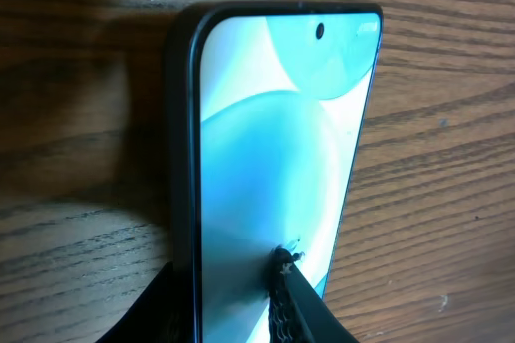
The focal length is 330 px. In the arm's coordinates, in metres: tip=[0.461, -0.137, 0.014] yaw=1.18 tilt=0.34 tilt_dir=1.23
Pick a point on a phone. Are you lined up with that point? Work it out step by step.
Phone: at (269, 62)
Where the gripper would land: (212, 278)
Error right in the image ≈ 0.013 m
Error up in the image ≈ 0.060 m
Image right, in the arm's axes = (cos(yaw), sin(yaw)) = (cos(1.18), sin(1.18)) = (0.381, 0.925)
Image up, in the arm's axes = (-sin(yaw), cos(yaw)) = (-0.925, 0.381)
Move = error right × image right + error up × image up = 0.013 × (0.381, 0.925) + 0.060 × (-0.925, 0.381) = (-0.051, 0.035) m
New position = tip + move = (0.461, -0.137) + (-0.051, 0.035) = (0.410, -0.102) m
Distance to move = √((-0.051)² + 0.035²) = 0.062 m
Lined up (within 0.02 m)? 0.062 ≥ 0.02, so no
